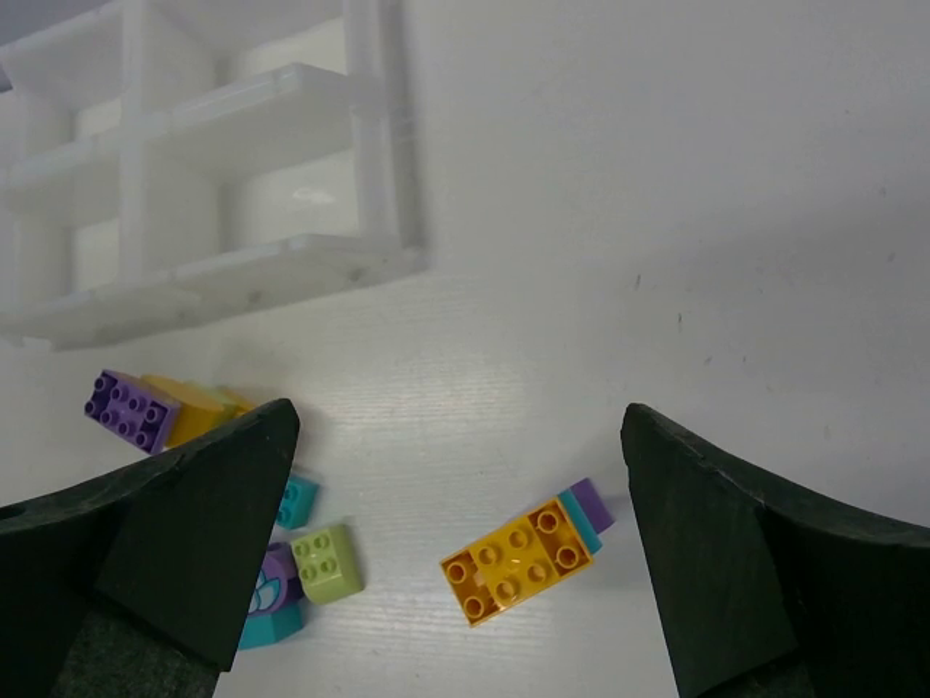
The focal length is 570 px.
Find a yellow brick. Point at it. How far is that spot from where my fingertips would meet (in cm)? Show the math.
Where the fingertips would meet: at (455, 417), depth: about 14.9 cm
Yellow brick: at (531, 553), depth: about 24.7 cm
Ahead = object depth - fingertip depth = 24.7 - 14.9 = 9.8 cm
Right of the fingertips: about 2.9 cm
Down from the fingertips: about 7.1 cm
Straight-line distance = sqrt(ahead^2 + right^2 + down^2) = sqrt(9.8^2 + 2.9^2 + 7.1^2) = 12.4 cm
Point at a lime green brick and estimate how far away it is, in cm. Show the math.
Location: (324, 553)
Edge pixels: (318, 531), (336, 600)
Size in pixels = sqrt((336 - 318)^2 + (600 - 531)^2) = 71 px
Real size: about 4.8 cm
Depth = focal length * real size / size in pixels = 570 * 4.8 / 71 = 38.5 cm
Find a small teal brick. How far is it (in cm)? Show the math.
Location: (567, 498)
Edge pixels: (564, 492), (597, 550)
Size in pixels = sqrt((597 - 564)^2 + (550 - 492)^2) = 67 px
Real size: about 3.1 cm
Depth = focal length * real size / size in pixels = 570 * 3.1 / 67 = 26.4 cm
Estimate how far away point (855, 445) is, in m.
0.316
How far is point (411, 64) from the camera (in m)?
0.435
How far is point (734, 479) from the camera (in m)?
0.094
